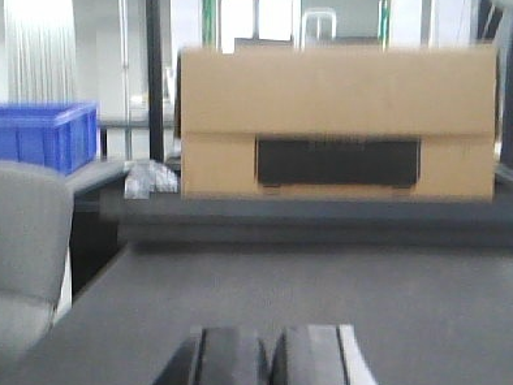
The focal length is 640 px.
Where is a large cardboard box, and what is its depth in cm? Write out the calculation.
Pixel: (330, 122)
Endpoints: (182, 122), (494, 122)
Size in the image = 494 - 182 = 312 px
Physical size ≈ 43.7 cm
Distance = focal length * physical size / size in the image = 640 * 43.7 / 312 = 89.6 cm
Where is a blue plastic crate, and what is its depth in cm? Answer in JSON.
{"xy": [52, 135], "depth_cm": 140.1}
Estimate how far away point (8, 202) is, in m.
1.106
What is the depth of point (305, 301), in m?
0.735
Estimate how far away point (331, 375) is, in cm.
9.5
